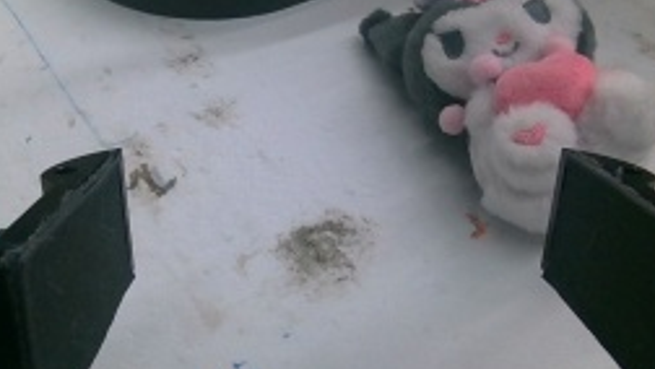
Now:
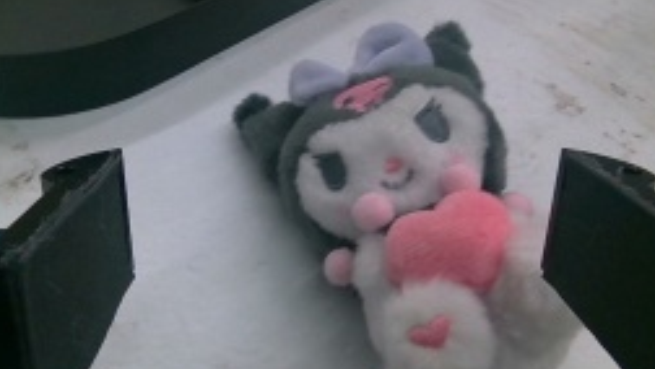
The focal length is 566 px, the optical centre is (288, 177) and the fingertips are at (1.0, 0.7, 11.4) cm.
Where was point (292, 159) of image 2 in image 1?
[418, 39]
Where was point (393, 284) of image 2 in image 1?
[500, 110]
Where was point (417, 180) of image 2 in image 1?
[521, 50]
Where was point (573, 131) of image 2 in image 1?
[654, 68]
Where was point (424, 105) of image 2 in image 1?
out of view
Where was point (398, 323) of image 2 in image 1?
[504, 131]
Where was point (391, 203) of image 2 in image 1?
[500, 63]
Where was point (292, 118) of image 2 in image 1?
[413, 19]
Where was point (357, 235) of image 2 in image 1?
[470, 89]
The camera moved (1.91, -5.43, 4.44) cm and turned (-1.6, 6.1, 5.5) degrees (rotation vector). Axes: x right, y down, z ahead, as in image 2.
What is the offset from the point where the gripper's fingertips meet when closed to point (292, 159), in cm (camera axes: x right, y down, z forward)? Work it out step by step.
Match in image 1: (418, 39)
Lens distortion: small
Corrected for the turn = (418, 39) rotated by (1.6, -6.1, -5.5) degrees = (342, 16)
Shift in y = 16 - 159 = -143 px
Pixels from centre = 16 - 177 = -161 px
Depth = (focal length × move down - pixels from centre × move ahead) / shift = (566 × (-5.43) - (-161) × 4.44) / (-143) = (-3073.38 - (-714.84)) / (-143) = -2358.54 / (-143) = 16.5 cm
Right of the camera = (x - centre x) × depth / focal length = (292 - 288) × 16.5 / 566 = 0.1 cm
Down from the camera = (y - centre y) × depth / focal length = (159 - 177) × 16.5 / 566 = -0.5 cm
Offset = (right, down, depth) - fingertips = (0.1, -0.5, 16.5) - (1.0, 0.7, 11.4) = (-0.9, -1.2, 5.1) cm
Between the fingers? no
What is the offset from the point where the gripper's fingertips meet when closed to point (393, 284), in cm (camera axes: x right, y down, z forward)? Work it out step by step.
Match in image 1: (500, 110)
Lens distortion: small
Corrected for the turn = (500, 110) rotated by (1.6, -6.1, -5.5) degrees = (427, 80)
Shift in y = 80 - 284 = -204 px
Pixels from centre = 80 - 177 = -97 px
Depth = (focal length × move down - pixels from centre × move ahead) / shift = (566 × (-5.43) - (-97) × 4.44) / (-204) = (-3073.38 - (-430.68)) / (-204) = -2642.7 / (-204) = 13.0 cm
Right of the camera = (x - centre x) × depth / focal length = (393 - 288) × 13.0 / 566 = 2.4 cm
Down from the camera = (y - centre y) × depth / focal length = (284 - 177) × 13.0 / 566 = 2.5 cm
Offset = (right, down, depth) - fingertips = (2.4, 2.5, 13.0) - (1.0, 0.7, 11.4) = (1.4, 1.8, 1.6) cm
Between the fingers? no
